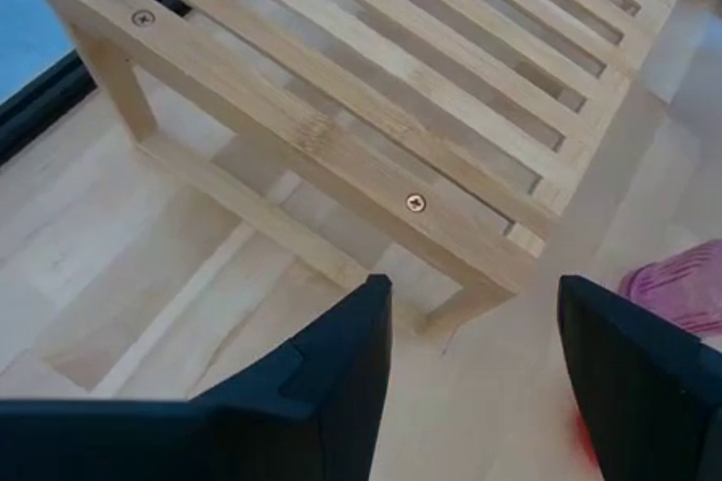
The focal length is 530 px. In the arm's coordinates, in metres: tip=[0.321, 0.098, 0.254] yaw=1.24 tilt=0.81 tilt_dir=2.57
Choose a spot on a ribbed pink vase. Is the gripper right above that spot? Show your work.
Ribbed pink vase: pixel (714, 287)
Going straight down, the gripper lands at: (348, 397)
Error right in the picture ≈ 0.220 m
Error up in the picture ≈ 0.062 m
Picture right, in the arm's axes = (cos(yaw), sin(yaw)) = (cos(1.24), sin(1.24)) = (0.325, 0.946)
Picture up, in the arm's axes = (-sin(yaw), cos(yaw)) = (-0.946, 0.325)
Move = error right × picture right + error up × picture up = 0.220 × (0.325, 0.946) + 0.062 × (-0.946, 0.325) = (0.013, 0.228) m
New position = tip + move = (0.321, 0.098) + (0.013, 0.228) = (0.334, 0.326) m
Distance to move = √(0.013² + 0.228²) = 0.228 m
Lined up (within 0.02 m)? 0.228 ≥ 0.02, so no
